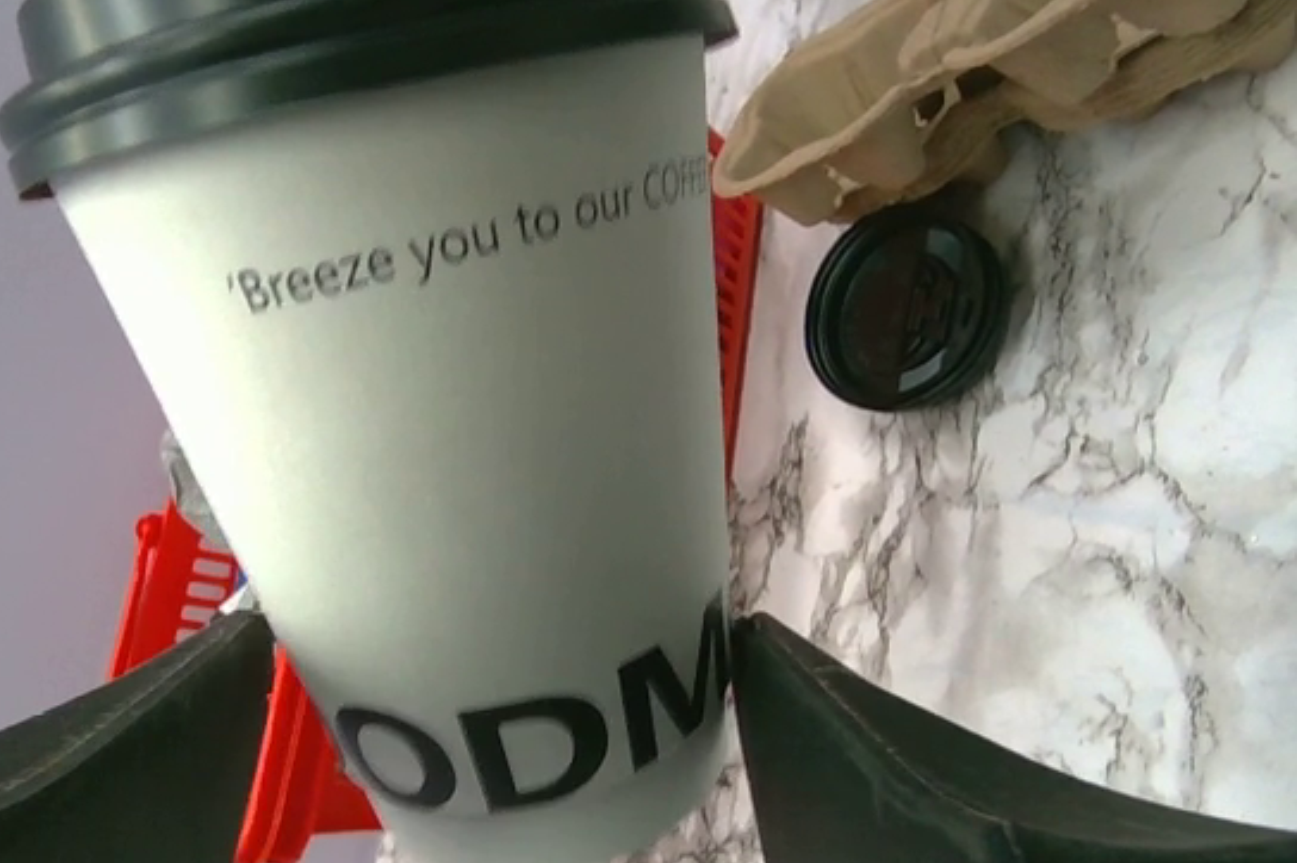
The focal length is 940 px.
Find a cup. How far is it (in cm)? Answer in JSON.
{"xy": [387, 218], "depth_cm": 8.4}
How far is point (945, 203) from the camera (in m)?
0.450
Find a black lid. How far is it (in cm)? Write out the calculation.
Position in the image: (907, 296)
Endpoints: (905, 208), (905, 406)
Apparent size = 406 - 208 = 198 px
Physical size ≈ 9.4 cm
Depth = focal length · physical size / apparent size = 940 · 9.4 / 198 = 44.6 cm
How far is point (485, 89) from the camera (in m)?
0.081
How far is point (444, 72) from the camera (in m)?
0.078
